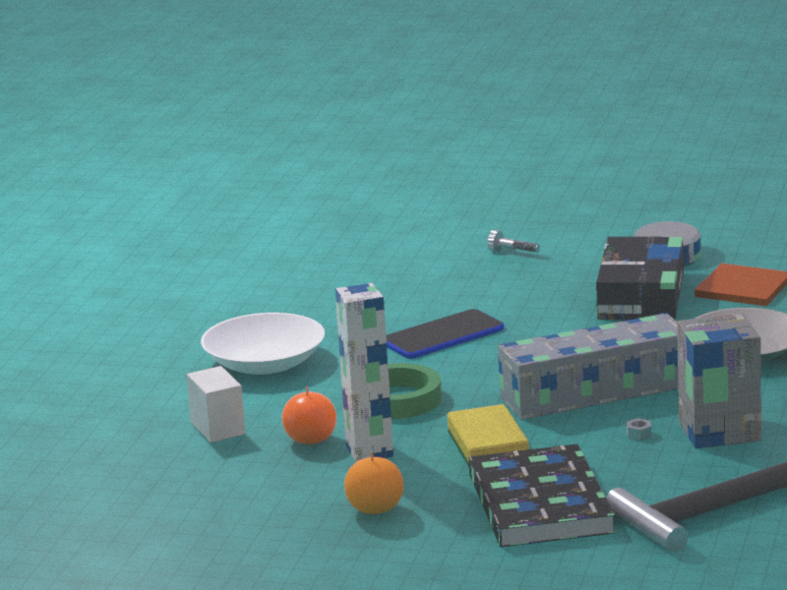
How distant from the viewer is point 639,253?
11.004ft

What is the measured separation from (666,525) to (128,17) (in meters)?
2.171

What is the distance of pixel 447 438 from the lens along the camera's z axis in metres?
3.006

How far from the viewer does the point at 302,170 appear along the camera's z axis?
3.861m

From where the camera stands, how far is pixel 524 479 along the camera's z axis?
2.851 metres

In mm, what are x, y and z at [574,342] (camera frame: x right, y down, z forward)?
(204, 54, 3064)

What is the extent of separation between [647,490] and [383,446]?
300 mm

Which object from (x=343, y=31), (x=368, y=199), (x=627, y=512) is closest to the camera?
(x=627, y=512)

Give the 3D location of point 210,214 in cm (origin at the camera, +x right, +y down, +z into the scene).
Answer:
(-25.1, -11.0, 371.3)

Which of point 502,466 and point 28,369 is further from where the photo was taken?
point 28,369

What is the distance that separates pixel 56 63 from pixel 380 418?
164.4 centimetres

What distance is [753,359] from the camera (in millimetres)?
2915

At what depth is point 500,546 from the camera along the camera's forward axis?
2757 mm

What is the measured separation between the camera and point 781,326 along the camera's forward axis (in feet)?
10.519

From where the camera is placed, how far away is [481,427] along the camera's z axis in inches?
116.85

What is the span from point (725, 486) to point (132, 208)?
122.5cm

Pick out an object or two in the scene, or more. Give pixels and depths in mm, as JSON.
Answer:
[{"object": "tile", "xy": [742, 284], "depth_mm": 3346}, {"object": "book", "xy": [540, 496], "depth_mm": 2813}]

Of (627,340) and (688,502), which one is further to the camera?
(627,340)
